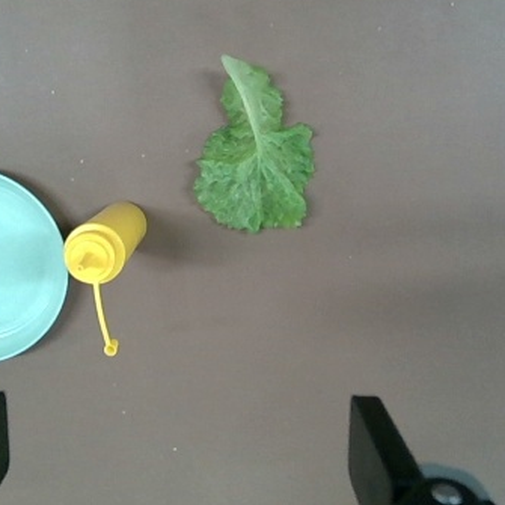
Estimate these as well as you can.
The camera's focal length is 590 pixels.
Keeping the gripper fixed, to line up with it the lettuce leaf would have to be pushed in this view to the left.
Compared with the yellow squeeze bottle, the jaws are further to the right in the image.
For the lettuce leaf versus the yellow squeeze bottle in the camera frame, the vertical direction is up.
